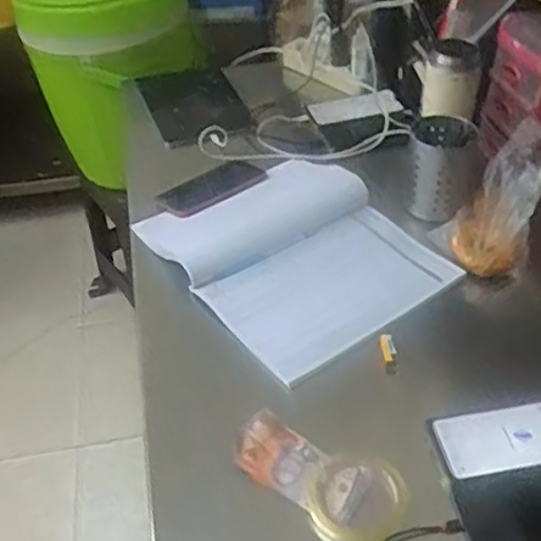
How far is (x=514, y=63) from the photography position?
104.3cm

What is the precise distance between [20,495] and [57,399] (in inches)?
9.93

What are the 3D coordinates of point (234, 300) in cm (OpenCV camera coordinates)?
(-4.5, 3.8, 91.9)

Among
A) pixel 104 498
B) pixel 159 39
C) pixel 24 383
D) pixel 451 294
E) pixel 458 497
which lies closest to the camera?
pixel 458 497

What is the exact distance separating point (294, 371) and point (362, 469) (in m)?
0.151

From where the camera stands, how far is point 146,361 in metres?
0.984

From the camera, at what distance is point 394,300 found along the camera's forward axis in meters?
0.894

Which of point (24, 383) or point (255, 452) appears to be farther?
point (24, 383)

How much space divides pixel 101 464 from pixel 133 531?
180 mm

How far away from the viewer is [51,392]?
5.816 ft

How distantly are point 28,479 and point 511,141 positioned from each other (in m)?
1.234

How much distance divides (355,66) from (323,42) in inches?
2.87

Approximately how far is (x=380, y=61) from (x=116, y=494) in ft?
3.436

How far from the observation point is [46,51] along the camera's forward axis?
4.321 feet

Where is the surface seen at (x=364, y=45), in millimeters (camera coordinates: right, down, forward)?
(170, -404, 1289)

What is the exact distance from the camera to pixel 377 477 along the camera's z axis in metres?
0.712

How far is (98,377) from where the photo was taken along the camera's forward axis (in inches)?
71.59

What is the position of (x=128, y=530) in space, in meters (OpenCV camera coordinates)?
(-0.294, 0.540, 1.518)

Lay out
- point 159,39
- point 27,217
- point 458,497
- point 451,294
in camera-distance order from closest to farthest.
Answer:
1. point 458,497
2. point 451,294
3. point 159,39
4. point 27,217

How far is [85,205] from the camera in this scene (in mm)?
2010

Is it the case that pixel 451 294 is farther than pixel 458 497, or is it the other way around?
pixel 451 294

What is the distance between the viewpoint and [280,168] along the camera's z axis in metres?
1.102
